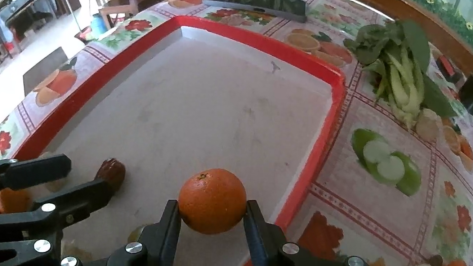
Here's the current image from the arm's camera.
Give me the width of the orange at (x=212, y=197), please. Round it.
~0.04 metres
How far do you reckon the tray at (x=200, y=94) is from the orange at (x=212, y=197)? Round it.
~0.12 metres
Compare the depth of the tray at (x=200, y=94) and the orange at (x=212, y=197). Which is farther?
The tray
